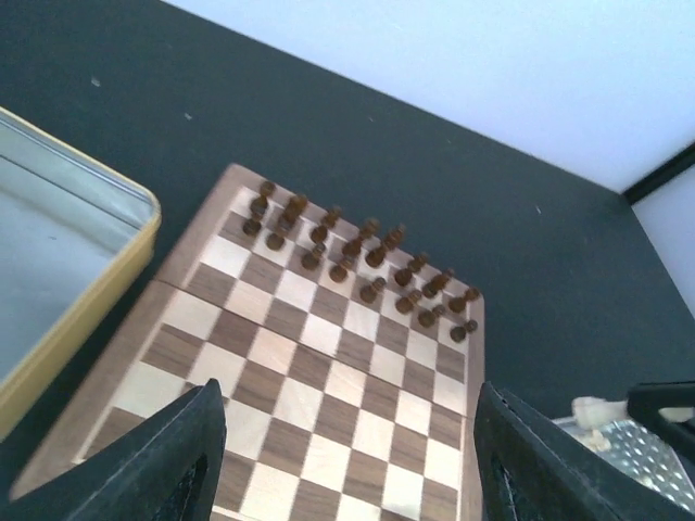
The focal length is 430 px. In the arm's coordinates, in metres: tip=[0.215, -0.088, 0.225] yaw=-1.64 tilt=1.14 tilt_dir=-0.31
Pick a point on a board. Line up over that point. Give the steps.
Board: pixel (351, 398)
Where the gripper would land: (184, 511)
Error right in the image ~ 0.099 m
Error up in the image ~ 0.078 m
Image right, in the arm's axes = (cos(yaw), sin(yaw)) = (cos(-1.64), sin(-1.64)) = (-0.069, -0.998)
Image up, in the arm's axes = (-sin(yaw), cos(yaw)) = (0.998, -0.069)
Move = error right * image right + error up * image up = 0.099 * (-0.069, -0.998) + 0.078 * (0.998, -0.069) = (0.071, -0.104) m
Goal = tip + move = (0.215, -0.088) + (0.071, -0.104) = (0.286, -0.192) m
Length of the move = sqrt(0.071**2 + (-0.104)**2) = 0.126 m
Lined up before the move (within 0.02 m)? 0.126 >= 0.02, so no
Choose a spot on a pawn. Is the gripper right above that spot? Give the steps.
Pawn: pixel (370, 290)
Where the gripper would land: (184, 511)
Error right in the image ~ 0.110 m
Error up in the image ~ 0.169 m
Image right, in the arm's axes = (cos(yaw), sin(yaw)) = (cos(-1.64), sin(-1.64)) = (-0.069, -0.998)
Image up, in the arm's axes = (-sin(yaw), cos(yaw)) = (0.998, -0.069)
Move = error right * image right + error up * image up = 0.110 * (-0.069, -0.998) + 0.169 * (0.998, -0.069) = (0.161, -0.121) m
Goal = tip + move = (0.215, -0.088) + (0.161, -0.121) = (0.376, -0.209) m
Length of the move = sqrt(0.161**2 + (-0.121)**2) = 0.201 m
Lined up (within 0.02 m)? 0.201 >= 0.02, so no
